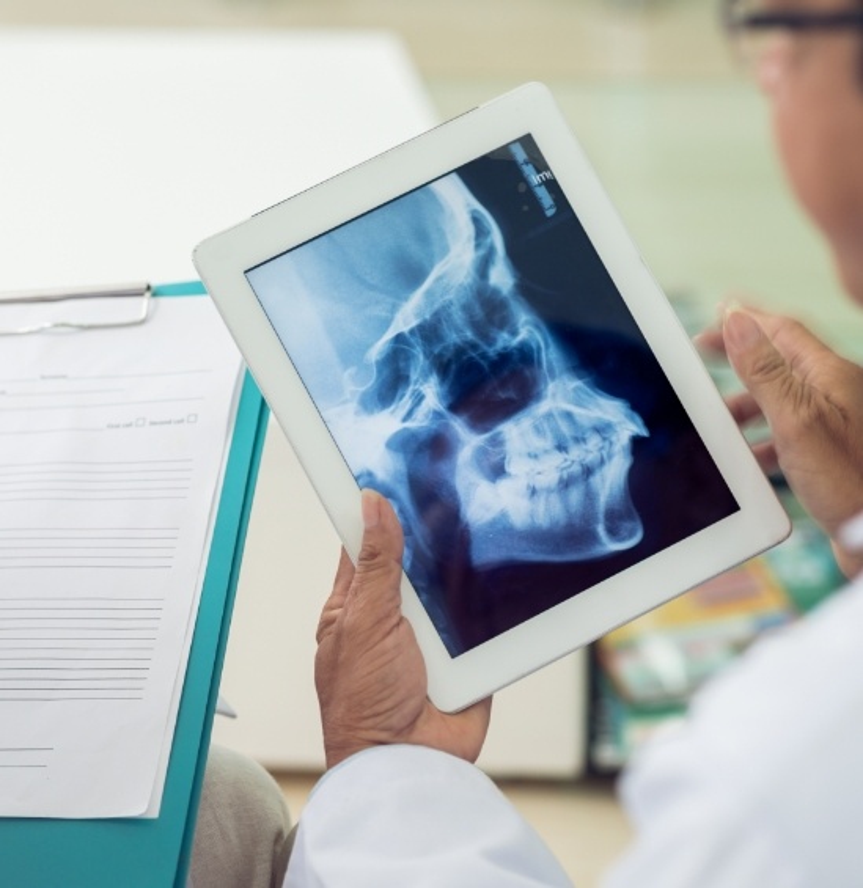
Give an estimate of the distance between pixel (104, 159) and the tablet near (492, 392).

Roughly 351 mm.

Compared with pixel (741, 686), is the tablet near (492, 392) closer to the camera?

No.

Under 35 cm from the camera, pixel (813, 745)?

No.

